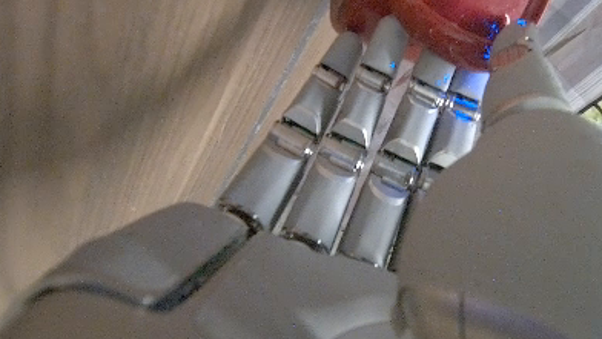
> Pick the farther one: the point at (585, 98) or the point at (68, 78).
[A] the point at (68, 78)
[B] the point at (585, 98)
[B]
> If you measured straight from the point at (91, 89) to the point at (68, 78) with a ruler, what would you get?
1.1 cm.
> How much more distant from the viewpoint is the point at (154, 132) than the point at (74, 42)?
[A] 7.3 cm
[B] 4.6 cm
[A]
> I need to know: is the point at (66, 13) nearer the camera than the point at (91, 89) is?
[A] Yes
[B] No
[A]
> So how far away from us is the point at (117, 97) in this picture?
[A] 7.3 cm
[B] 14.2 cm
[B]
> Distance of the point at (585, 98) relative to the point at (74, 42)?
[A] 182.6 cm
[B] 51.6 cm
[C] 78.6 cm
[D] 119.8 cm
[B]
